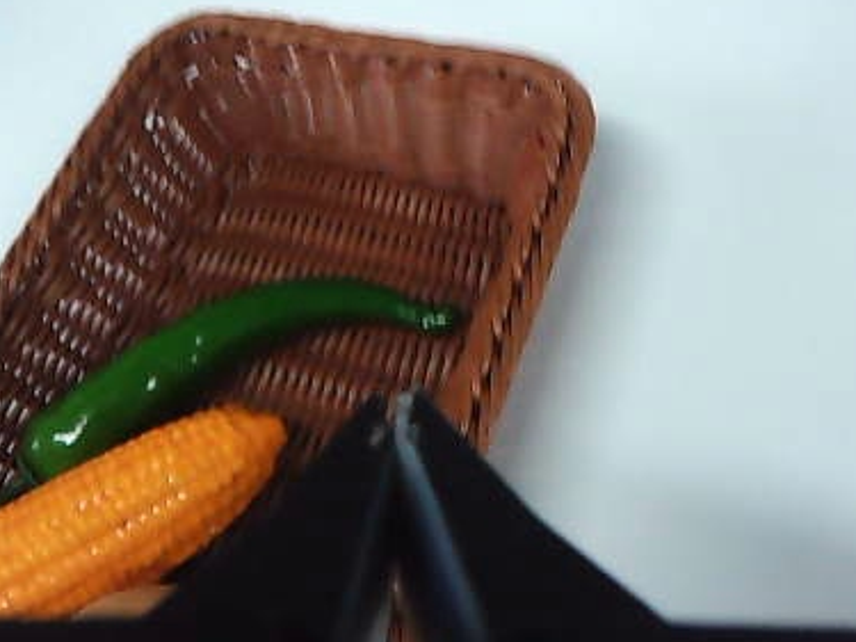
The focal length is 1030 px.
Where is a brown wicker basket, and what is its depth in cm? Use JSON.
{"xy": [254, 151], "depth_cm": 45.2}
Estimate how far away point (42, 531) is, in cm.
32.3
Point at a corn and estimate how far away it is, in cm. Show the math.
Location: (122, 517)
Edges: (57, 476), (114, 591)
Apparent size = √((114 − 57)² + (591 − 476)²) = 128 px
Actual size ≈ 4.1 cm
Distance from the camera = focal length × actual size / apparent size = 1030 × 4.1 / 128 = 33.0 cm
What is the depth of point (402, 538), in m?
0.115
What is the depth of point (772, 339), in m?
0.374
